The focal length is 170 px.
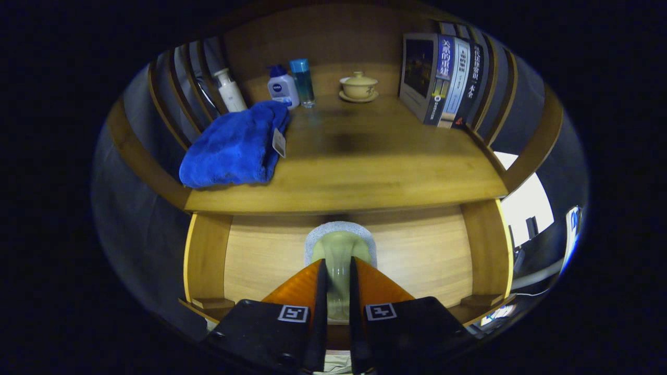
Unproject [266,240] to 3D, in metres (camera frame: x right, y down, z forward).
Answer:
(-0.135, 0.110, 0.280)

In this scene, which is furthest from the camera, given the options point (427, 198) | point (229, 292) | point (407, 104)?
point (407, 104)

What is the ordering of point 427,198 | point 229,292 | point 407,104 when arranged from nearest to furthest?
point 427,198
point 229,292
point 407,104

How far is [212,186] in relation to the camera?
0.220 meters

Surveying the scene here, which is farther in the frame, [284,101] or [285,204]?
[284,101]

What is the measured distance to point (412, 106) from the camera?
284mm

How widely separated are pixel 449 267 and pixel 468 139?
0.887ft

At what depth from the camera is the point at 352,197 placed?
184 millimetres

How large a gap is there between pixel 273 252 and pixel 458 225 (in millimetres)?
354

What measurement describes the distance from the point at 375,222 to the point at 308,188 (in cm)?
14.7

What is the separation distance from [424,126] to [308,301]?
32.4 cm

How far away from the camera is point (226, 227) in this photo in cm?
28.7

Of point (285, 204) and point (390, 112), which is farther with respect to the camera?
point (390, 112)

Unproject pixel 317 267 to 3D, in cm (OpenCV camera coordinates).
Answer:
(-1.7, 7.3, 12.1)

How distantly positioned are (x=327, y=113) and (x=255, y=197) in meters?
0.234

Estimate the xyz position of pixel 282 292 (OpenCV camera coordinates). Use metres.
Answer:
(-0.035, 0.073, 0.080)

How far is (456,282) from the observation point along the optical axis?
0.630 feet

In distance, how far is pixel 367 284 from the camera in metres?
0.093

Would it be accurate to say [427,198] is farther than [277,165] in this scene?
No

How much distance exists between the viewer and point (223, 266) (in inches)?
9.66

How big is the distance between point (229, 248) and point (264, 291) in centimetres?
12.7

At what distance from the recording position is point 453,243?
9.38 inches

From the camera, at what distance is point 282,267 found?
0.815ft
